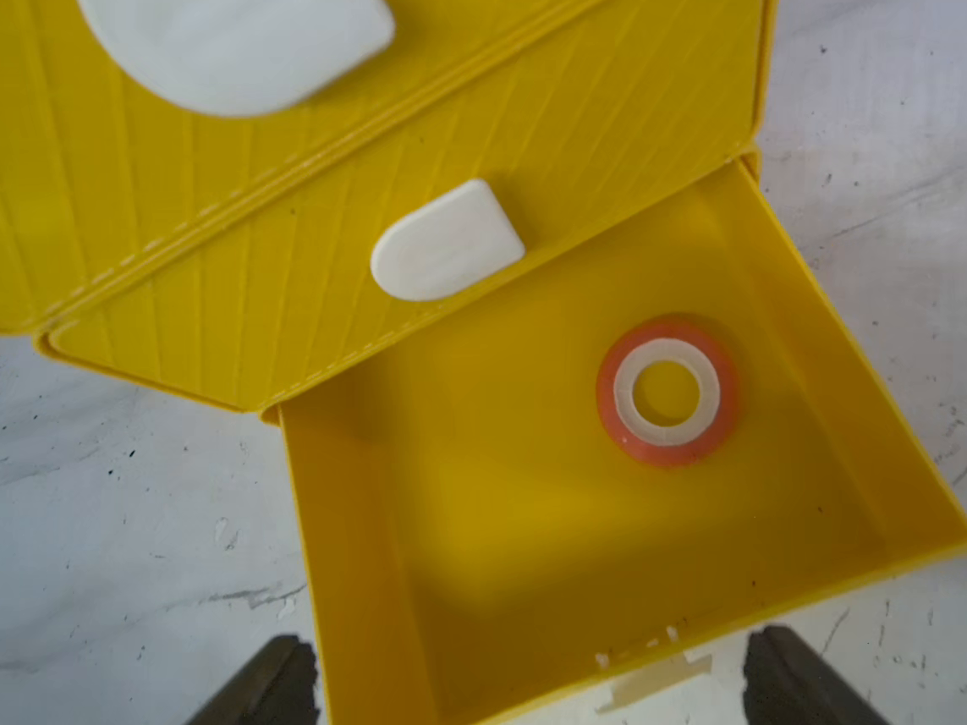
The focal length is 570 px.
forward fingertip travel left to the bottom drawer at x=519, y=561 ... 0.10 m.
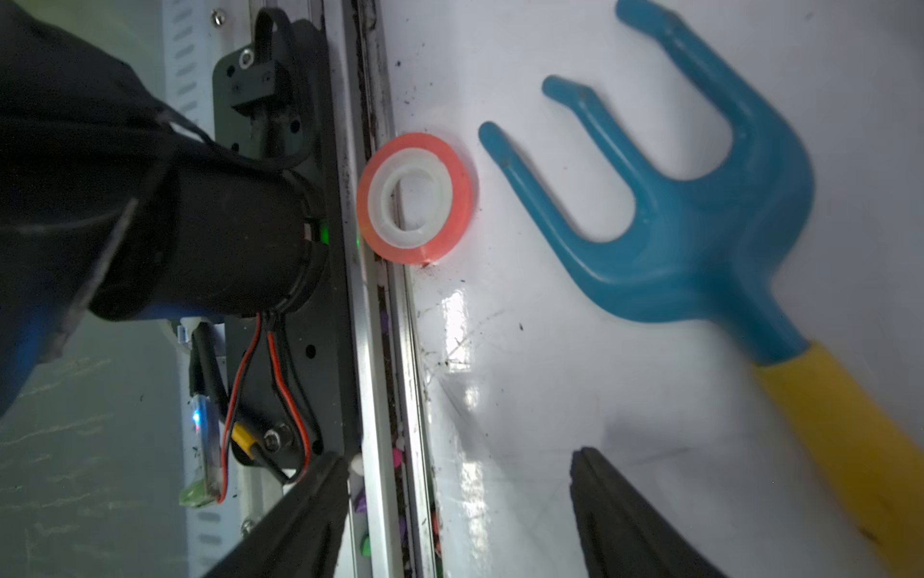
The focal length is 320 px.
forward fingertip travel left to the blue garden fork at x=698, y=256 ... 0.03 m.
